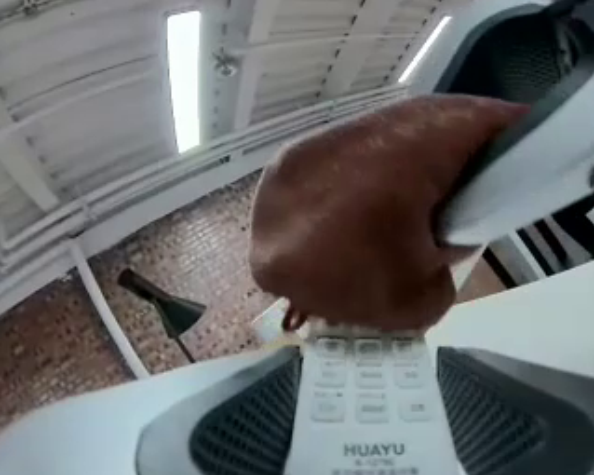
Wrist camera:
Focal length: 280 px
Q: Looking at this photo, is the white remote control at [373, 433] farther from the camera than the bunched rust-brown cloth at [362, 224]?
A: No.
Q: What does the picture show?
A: A gripper's wrist camera view shows a white HUAYU remote control partly covered by a bunched reddish-brown item on a white surface, with a black lamp, a brick wall and a white ceiling with strip lights behind.
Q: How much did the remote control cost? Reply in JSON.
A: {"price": null, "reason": "The photo doesn't show what the remote control cost, so I can't tell."}
